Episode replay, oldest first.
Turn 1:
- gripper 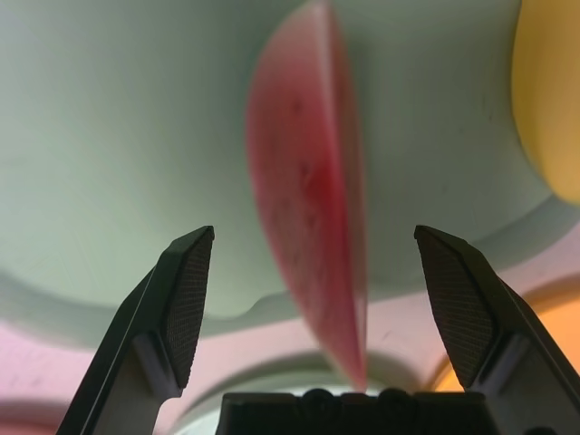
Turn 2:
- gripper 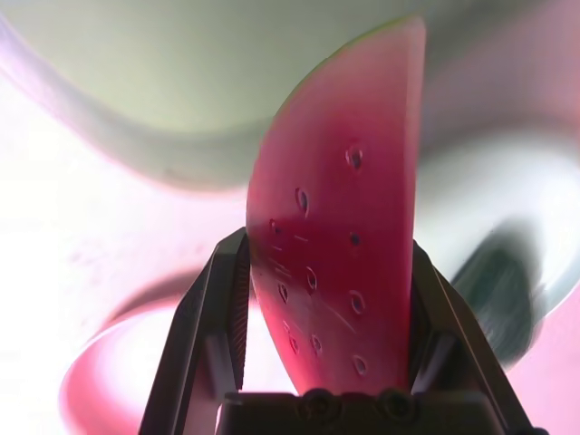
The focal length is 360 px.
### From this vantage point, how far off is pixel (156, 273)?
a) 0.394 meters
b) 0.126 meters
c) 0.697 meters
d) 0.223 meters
d)

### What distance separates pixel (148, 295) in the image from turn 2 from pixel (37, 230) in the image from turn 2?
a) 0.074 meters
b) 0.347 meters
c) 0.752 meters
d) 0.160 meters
a)

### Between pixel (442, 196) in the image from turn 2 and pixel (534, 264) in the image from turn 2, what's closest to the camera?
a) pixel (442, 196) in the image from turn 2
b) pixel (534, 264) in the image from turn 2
a)

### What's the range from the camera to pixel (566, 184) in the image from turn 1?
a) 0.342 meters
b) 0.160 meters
b)

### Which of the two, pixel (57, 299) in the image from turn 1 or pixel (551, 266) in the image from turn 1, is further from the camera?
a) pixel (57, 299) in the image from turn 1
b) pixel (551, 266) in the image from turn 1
b)

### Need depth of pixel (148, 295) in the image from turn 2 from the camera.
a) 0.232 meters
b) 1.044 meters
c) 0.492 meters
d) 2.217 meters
a)

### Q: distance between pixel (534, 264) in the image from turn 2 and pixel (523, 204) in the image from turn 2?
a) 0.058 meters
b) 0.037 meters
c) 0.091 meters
a)

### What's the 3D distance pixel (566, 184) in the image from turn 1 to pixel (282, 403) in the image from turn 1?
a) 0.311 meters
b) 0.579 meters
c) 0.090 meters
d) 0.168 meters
d)

